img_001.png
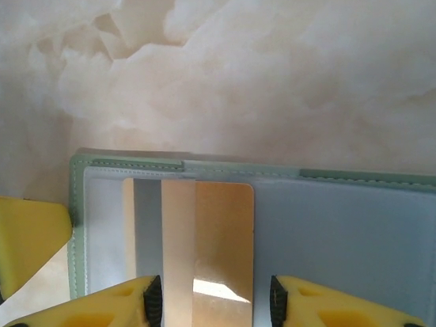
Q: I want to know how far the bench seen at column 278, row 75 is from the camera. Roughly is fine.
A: 108 millimeters
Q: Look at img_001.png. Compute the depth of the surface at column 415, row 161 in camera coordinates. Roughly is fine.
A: 94 millimeters
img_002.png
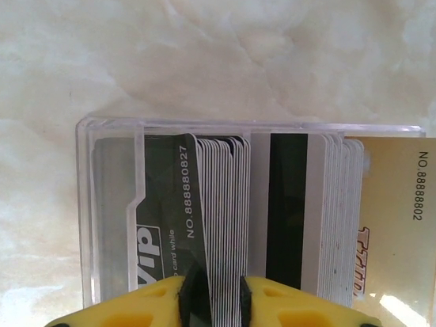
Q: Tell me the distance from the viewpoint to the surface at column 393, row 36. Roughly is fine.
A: 189 millimeters
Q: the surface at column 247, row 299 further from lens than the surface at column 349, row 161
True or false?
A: false
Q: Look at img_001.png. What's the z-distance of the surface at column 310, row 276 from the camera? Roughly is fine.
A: 105 millimeters
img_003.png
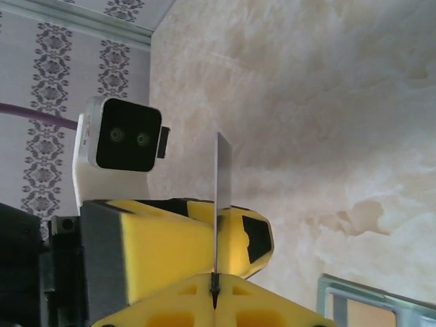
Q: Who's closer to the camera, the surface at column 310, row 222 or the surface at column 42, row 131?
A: the surface at column 310, row 222
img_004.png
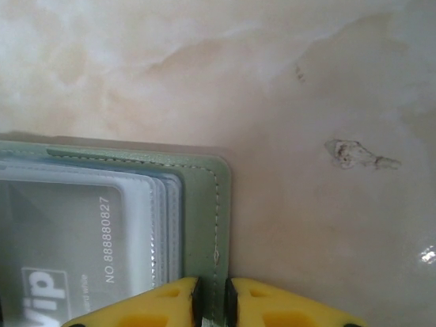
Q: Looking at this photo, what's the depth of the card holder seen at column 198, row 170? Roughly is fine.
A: 85 millimeters
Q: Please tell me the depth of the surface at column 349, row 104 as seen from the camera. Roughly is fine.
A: 72 millimeters
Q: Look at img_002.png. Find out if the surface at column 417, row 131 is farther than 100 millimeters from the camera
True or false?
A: true
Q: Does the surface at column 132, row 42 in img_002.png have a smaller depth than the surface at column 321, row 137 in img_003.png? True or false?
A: true
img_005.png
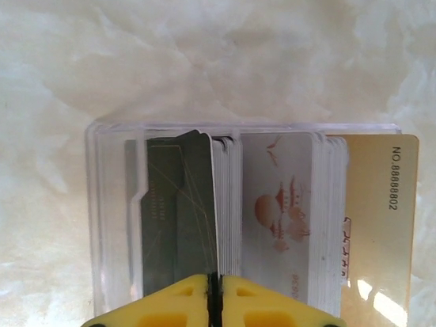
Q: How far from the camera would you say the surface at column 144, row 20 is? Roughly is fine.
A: 147 millimeters
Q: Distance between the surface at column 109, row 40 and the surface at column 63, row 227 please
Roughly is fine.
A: 87 millimeters
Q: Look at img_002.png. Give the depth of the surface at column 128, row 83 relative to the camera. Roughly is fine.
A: 133 millimeters
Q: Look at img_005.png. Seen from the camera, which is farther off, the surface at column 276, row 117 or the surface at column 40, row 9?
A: the surface at column 276, row 117
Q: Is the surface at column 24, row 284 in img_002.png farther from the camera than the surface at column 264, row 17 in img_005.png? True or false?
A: false
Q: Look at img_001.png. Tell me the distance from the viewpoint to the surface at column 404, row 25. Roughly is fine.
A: 94 millimeters
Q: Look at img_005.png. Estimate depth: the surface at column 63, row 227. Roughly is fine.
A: 139 millimeters
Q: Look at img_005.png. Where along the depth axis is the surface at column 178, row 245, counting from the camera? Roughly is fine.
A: 106 millimeters
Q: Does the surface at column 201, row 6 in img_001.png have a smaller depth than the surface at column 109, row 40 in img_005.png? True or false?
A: true
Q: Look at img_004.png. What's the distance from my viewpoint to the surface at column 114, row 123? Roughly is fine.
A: 91 millimeters
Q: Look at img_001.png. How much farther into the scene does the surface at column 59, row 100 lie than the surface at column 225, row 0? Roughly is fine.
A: 33 millimeters
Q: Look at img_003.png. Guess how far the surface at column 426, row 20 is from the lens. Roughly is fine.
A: 214 millimeters
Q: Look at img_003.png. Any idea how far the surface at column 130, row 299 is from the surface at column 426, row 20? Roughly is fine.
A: 249 millimeters
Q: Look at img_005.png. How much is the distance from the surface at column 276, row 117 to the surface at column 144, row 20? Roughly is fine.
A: 84 millimeters
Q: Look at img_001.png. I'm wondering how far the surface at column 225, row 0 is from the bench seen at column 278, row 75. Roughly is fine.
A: 35 millimeters
